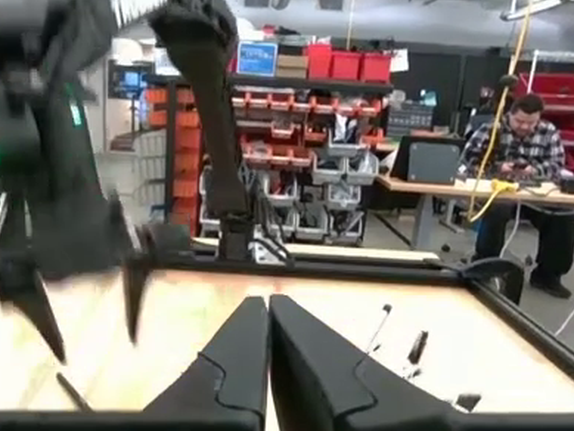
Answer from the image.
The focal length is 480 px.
From the lens, the spot at (422,362) is about 21 in away.
The distance from the camera to the spot at (363,55) is 88 in.
From the viewpoint, the spot at (171,171) is farther than the spot at (28,93) by approximately 91 in.
Of the spot at (537,349) and the spot at (39,89), the more distant from the viewpoint is the spot at (537,349).
The straight-line distance between the spot at (250,385) and the spot at (363,55) is 91 in.
